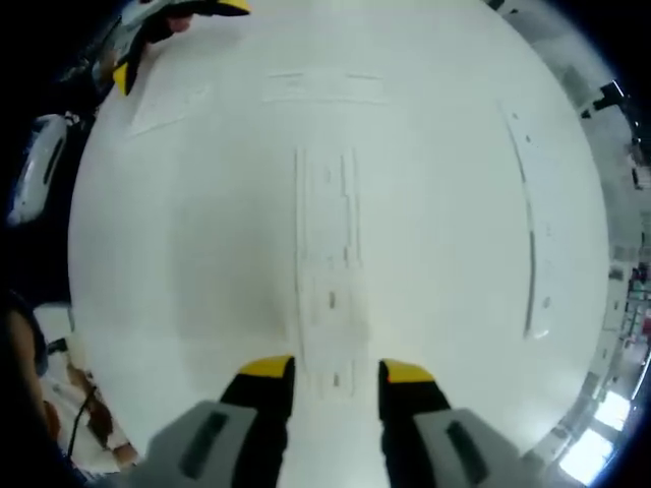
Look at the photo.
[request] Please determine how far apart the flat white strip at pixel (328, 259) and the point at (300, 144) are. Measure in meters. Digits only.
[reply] 0.080
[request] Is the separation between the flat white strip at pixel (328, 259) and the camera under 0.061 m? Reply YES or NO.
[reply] NO.
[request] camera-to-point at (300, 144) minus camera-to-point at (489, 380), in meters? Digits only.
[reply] -0.024
